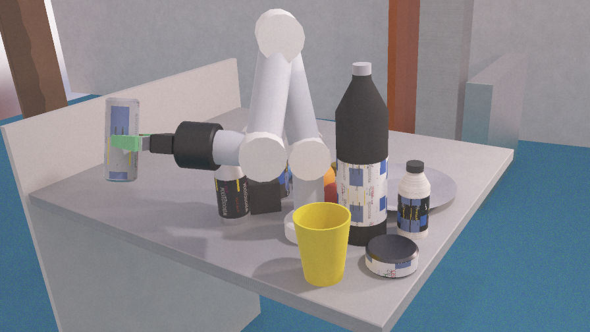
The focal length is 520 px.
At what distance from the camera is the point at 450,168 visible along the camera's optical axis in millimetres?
1188

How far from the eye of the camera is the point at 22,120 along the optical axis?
3.782 feet

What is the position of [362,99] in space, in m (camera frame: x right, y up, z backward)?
(0.106, 0.104, -0.815)

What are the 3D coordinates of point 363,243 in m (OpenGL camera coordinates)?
(0.119, -0.135, -0.900)

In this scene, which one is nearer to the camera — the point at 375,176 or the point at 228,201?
the point at 375,176

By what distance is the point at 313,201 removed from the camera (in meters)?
0.90

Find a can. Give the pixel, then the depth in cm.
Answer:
(120, 124), 81.4 cm

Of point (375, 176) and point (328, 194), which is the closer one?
point (375, 176)

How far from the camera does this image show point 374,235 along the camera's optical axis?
2.946 ft

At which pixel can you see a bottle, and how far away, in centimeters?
(413,202), 88.5 centimeters

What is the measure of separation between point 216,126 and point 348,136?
210 millimetres

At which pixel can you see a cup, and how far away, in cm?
(322, 243), 76.0 cm

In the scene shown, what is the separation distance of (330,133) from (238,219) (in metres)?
0.54

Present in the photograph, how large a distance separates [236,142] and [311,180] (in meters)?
0.16

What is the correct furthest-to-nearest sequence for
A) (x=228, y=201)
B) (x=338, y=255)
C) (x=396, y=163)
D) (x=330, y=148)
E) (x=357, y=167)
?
(x=330, y=148) > (x=396, y=163) > (x=228, y=201) > (x=357, y=167) > (x=338, y=255)

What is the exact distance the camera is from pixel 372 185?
0.86m

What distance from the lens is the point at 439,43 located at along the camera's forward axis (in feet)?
8.70

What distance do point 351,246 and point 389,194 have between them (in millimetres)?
210

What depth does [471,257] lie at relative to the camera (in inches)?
93.68

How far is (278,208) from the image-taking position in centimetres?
103.5
